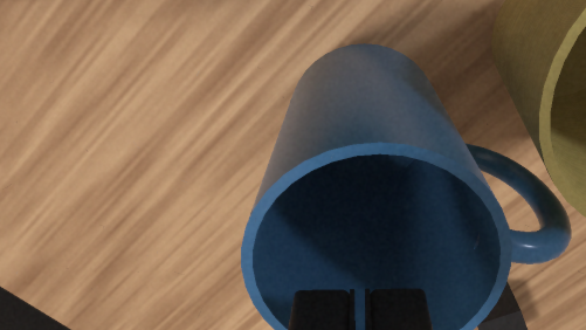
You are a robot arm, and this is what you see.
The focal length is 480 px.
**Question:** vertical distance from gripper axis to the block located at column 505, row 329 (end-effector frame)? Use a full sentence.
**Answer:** In gripper coordinates, the vertical delta from the gripper's pointing axis to the block located at column 505, row 329 is 9.9 centimeters down.

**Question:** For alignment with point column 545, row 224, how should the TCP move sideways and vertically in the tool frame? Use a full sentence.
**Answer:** The end effector points straight at point column 545, row 224 after shifting 6.2 centimeters right and 0.1 centimeters up.

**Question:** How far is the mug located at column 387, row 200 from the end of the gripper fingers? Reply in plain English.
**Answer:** Straight-line range from the fingertips to the mug located at column 387, row 200: 10.4 centimeters.

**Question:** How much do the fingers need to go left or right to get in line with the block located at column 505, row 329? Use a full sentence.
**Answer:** The lateral shift required before the jaws line up with the block located at column 505, row 329 is 7.8 centimeters right.

